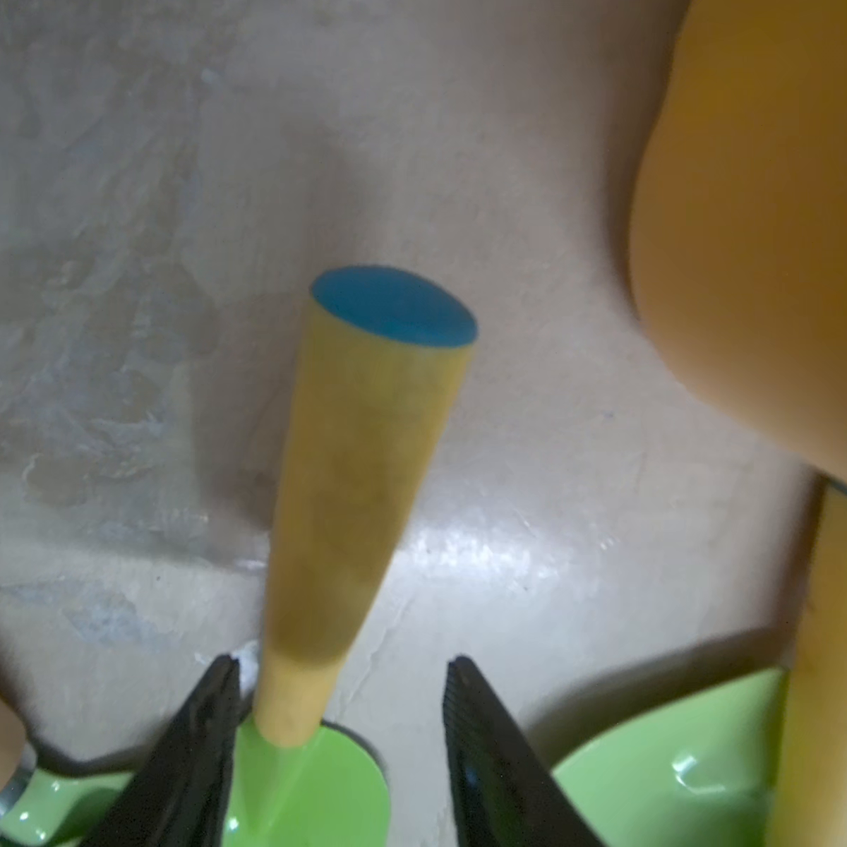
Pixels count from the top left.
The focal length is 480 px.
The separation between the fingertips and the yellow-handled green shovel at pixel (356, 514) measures 4.1 cm.
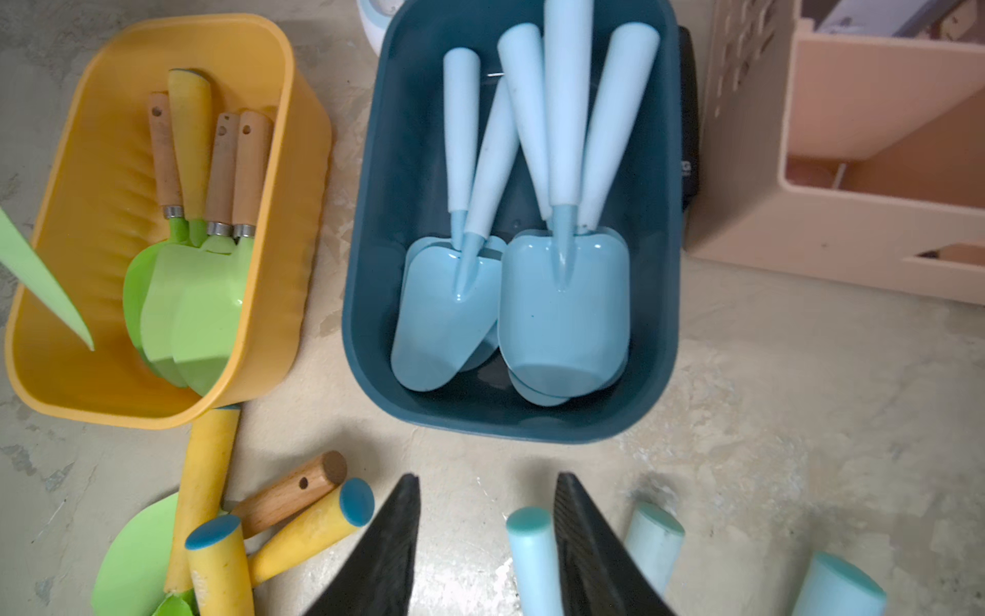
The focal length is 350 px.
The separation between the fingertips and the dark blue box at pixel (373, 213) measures 15.8 cm.
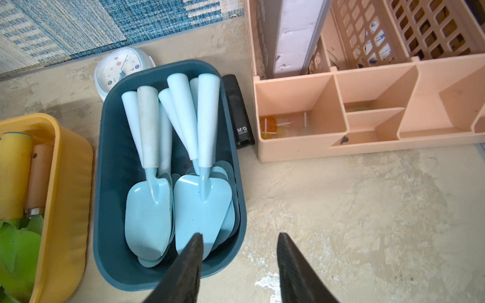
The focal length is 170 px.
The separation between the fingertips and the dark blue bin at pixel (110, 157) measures 21.2 cm.
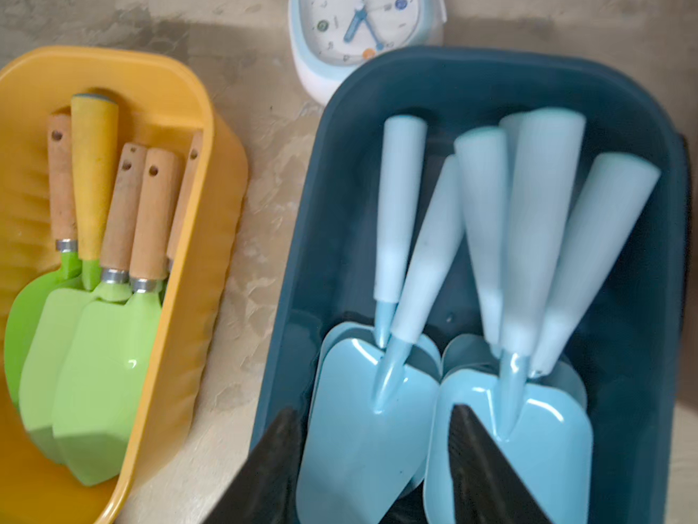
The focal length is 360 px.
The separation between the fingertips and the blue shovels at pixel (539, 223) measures 11.2 cm.
